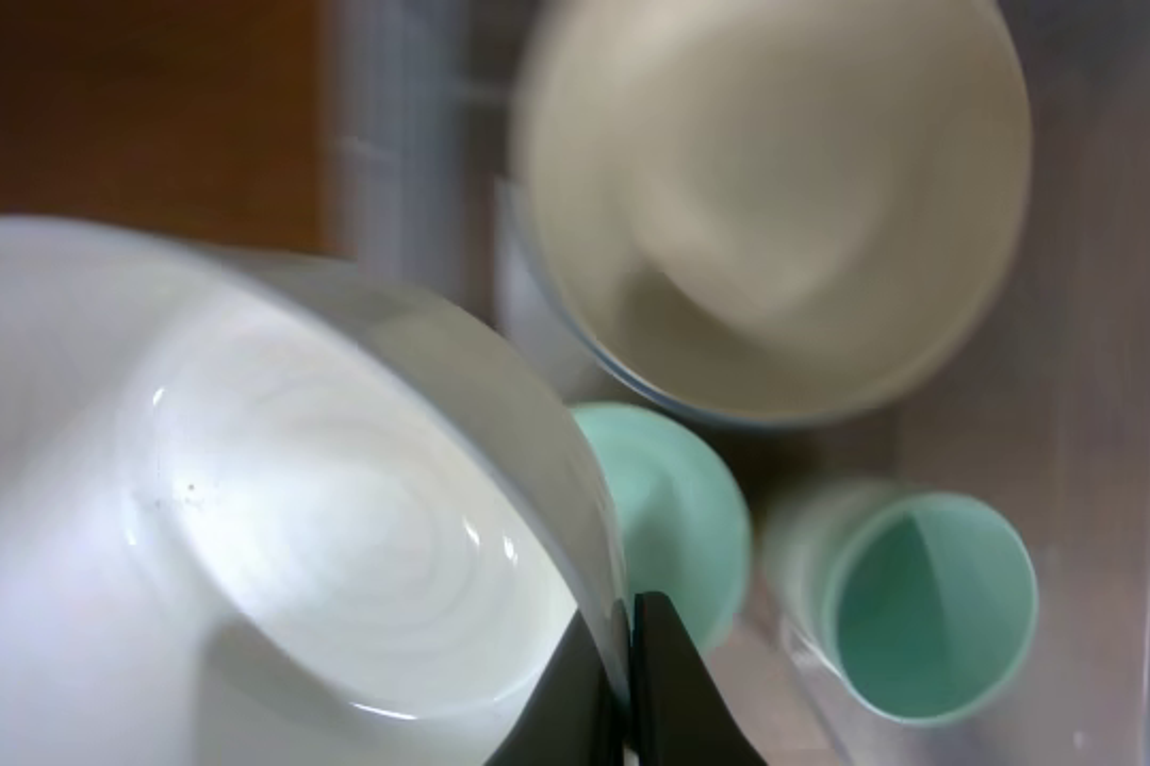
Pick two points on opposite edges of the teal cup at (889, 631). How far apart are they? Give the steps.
Actual size ~ 7.7 cm
Edge pixels: (875, 708), (916, 491)
Size in the image = sqrt((916 - 875)**2 + (708 - 491)**2) = 221 px
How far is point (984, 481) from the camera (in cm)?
37.6
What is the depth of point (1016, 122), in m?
0.290
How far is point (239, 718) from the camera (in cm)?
12.9
